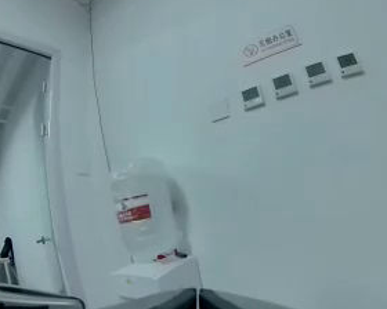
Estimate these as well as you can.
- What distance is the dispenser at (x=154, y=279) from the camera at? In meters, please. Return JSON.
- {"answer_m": 0.675}
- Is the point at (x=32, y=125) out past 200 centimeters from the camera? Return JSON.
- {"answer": false}
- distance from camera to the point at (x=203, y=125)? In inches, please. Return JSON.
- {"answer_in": 38.3}
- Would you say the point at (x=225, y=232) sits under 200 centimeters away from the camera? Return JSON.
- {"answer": true}
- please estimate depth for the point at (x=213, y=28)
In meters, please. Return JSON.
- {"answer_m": 1.011}
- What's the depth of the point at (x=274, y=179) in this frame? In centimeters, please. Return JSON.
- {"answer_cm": 77.8}
